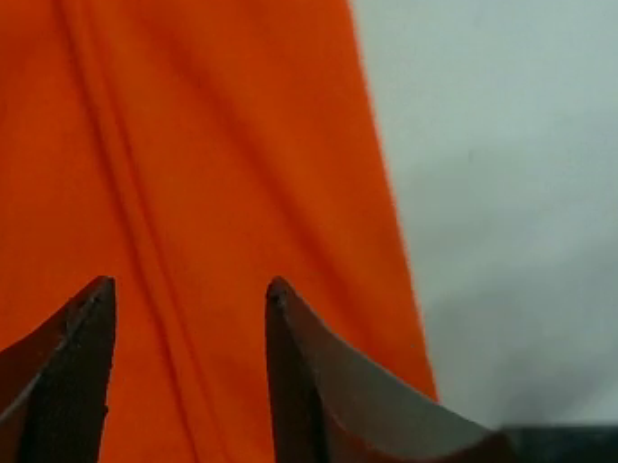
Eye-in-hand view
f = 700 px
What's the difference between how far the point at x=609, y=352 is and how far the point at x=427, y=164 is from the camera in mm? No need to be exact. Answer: 100 mm
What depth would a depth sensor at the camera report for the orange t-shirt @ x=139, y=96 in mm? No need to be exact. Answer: 278 mm
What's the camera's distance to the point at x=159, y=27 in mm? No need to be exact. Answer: 274 mm
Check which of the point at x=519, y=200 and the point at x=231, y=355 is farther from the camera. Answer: the point at x=519, y=200
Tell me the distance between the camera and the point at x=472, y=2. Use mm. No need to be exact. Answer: 349 mm
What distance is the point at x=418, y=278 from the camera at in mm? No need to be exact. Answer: 376 mm
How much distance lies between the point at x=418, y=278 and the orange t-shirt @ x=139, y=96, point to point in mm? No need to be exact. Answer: 177 mm
